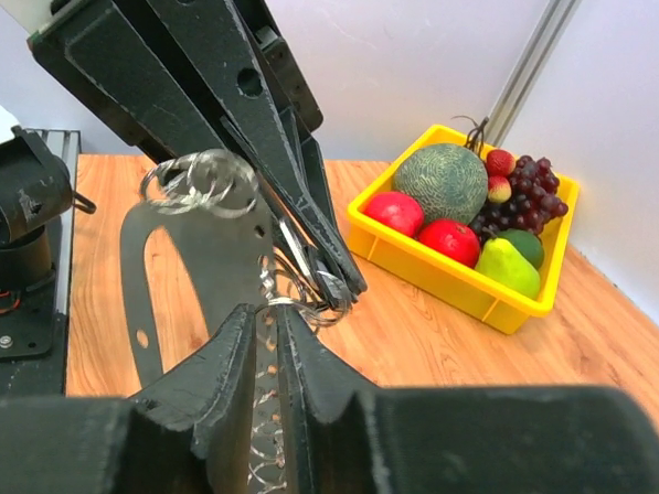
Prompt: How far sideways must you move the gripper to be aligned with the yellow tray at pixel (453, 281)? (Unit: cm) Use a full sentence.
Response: The horizontal offset in the image from the tool tip to the yellow tray at pixel (453, 281) is 21.1 centimeters right.

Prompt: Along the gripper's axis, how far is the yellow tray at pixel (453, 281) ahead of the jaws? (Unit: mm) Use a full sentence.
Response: The approach depth from the fingertips to the yellow tray at pixel (453, 281) is about 244 millimeters.

